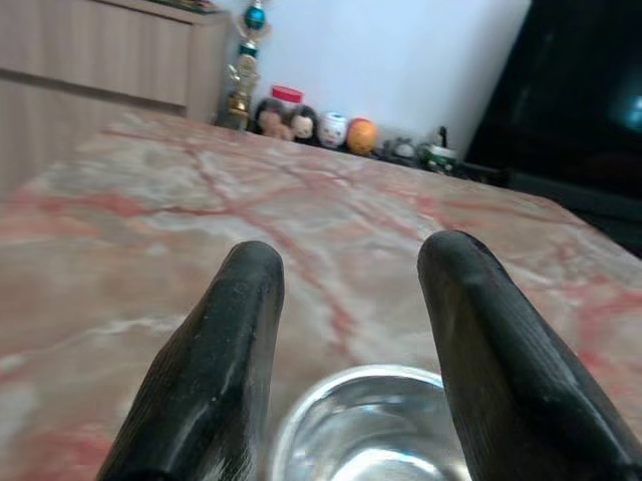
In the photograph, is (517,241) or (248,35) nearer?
(517,241)

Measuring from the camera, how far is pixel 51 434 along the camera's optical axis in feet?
0.69

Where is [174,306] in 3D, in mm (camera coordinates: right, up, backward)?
(-116, -50, -312)

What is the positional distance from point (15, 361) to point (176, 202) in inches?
9.40

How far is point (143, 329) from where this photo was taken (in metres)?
0.29

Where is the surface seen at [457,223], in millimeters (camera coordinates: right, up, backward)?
(195, 24, -600)

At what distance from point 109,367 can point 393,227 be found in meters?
0.37

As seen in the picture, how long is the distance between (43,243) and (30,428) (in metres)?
0.18

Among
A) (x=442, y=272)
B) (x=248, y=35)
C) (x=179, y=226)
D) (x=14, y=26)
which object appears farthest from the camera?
(x=248, y=35)

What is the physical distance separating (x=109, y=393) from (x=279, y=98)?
3.537 ft

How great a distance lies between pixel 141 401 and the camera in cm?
6.5

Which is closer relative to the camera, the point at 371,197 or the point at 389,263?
the point at 389,263

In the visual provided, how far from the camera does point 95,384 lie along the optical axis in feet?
0.79

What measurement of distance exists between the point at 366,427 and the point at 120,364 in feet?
0.52

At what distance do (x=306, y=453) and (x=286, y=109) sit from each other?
1.16 metres

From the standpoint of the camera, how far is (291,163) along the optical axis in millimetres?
652

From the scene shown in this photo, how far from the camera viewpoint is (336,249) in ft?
1.46

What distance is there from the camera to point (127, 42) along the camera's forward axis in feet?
2.48

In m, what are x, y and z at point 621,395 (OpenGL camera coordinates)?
(0.251, -0.132, -0.345)

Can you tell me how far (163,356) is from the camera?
6.6cm

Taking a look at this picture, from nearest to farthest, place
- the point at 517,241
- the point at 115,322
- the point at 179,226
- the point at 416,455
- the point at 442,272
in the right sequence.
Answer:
the point at 442,272 < the point at 416,455 < the point at 115,322 < the point at 179,226 < the point at 517,241

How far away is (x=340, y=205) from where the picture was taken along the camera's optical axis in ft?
1.80
